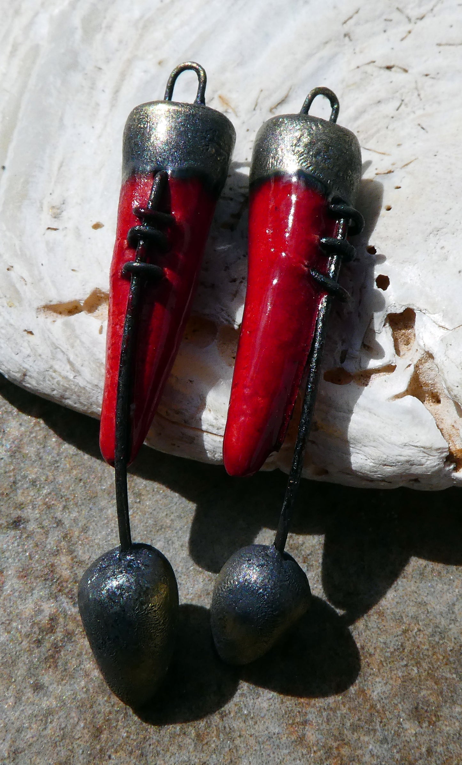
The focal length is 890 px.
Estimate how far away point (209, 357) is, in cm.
10.1
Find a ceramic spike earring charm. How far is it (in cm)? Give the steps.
Location: (147, 356)
Edge pixels: (119, 695), (179, 67)
Span in pixels = sqrt((179 - 119)**2 + (695 - 67)**2) = 631 px
Actual span ~ 6.5 cm
Depth = focal length * actual span / span in pixels = 890 * 6.5 / 631 = 9.2 cm
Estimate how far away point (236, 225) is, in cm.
10.4
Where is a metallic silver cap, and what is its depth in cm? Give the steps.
Location: (180, 136)
Edge pixels: (125, 130), (233, 142)
Span in pixels = sqrt((233 - 125)**2 + (142 - 130)**2) = 109 px
Actual span ~ 1.1 cm
Depth = focal length * actual span / span in pixels = 890 * 1.1 / 109 = 9.0 cm
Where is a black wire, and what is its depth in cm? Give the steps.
Location: (129, 351)
Edge pixels: (120, 547), (157, 174)
Span in pixels = sqrt((157 - 120)**2 + (547 - 174)**2) = 375 px
Actual span ~ 3.7 cm
Depth = focal length * actual span / span in pixels = 890 * 3.7 / 375 = 8.8 cm
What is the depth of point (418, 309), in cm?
9.7
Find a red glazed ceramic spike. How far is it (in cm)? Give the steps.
Location: (170, 252)
Edge pixels: (112, 463), (200, 68)
Span in pixels = sqrt((200 - 112)**2 + (463 - 68)**2) = 405 px
Actual span ~ 4.2 cm
Depth = focal length * actual span / span in pixels = 890 * 4.2 / 405 = 9.2 cm
